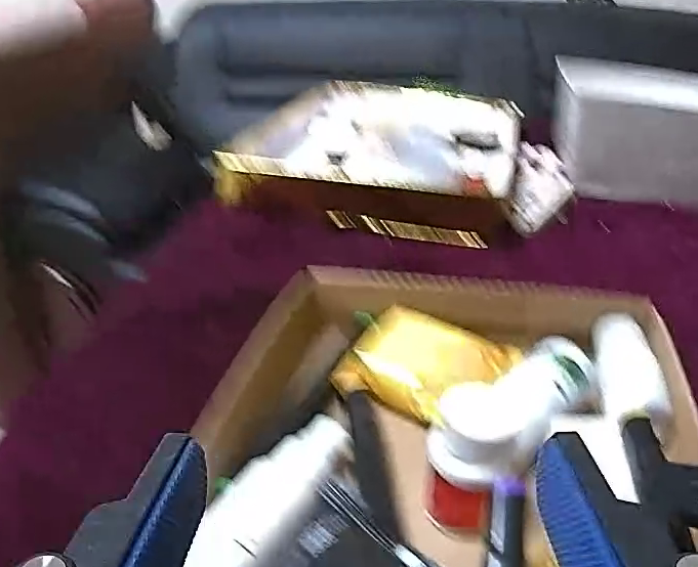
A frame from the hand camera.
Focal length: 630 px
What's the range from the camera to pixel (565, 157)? That's 56.4 cm.
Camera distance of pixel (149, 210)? Approximately 131.9 cm.
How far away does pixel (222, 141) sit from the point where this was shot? Approximately 152.7 cm.
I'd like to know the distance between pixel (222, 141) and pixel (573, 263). Roughly 123.3 cm in a straight line.
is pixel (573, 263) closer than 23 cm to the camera Nope
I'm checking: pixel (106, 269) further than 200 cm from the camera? Nope
